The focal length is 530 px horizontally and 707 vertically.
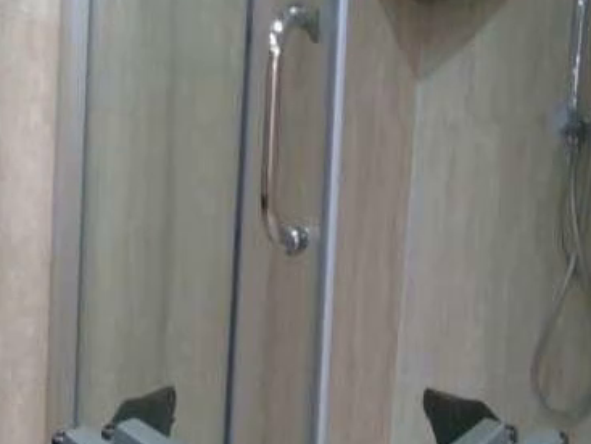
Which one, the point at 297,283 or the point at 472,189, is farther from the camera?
the point at 472,189

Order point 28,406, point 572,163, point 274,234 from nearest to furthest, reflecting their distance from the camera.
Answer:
point 274,234, point 28,406, point 572,163

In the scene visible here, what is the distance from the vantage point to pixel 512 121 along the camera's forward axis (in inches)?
42.10

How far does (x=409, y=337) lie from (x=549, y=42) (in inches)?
21.46

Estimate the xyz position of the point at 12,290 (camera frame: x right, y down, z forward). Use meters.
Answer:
(-0.372, 0.068, 0.665)

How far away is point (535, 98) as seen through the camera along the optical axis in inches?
40.86

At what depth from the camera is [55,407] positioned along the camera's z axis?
27.02 inches

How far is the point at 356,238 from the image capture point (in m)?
1.118

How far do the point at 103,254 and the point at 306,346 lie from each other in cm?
37.4

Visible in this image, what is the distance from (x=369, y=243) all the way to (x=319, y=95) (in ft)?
2.464

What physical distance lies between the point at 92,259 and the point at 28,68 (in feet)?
0.666

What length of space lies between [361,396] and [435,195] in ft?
1.236

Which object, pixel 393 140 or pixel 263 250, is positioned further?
pixel 393 140

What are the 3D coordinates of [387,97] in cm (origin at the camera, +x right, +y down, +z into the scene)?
(19.8, -20.2, 114.6)

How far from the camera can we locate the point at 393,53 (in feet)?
3.779

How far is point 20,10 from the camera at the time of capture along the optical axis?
0.648 meters

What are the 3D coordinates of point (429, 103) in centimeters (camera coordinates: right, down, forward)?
(30.2, -20.1, 120.3)

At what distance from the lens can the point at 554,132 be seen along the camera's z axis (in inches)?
39.49

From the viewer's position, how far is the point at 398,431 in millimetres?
1223

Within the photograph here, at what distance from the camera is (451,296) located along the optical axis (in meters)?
1.147

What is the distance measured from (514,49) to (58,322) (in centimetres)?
92.5

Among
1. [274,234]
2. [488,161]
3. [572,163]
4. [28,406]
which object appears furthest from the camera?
[488,161]

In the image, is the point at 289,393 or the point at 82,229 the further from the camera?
the point at 82,229
